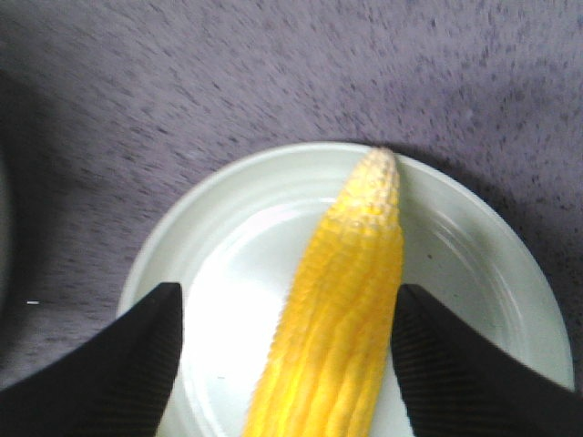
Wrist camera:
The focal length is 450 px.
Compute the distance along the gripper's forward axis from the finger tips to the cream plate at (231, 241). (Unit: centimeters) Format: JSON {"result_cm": 11.0}
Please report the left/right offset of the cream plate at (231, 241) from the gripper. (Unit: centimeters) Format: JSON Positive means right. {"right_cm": -3.0}
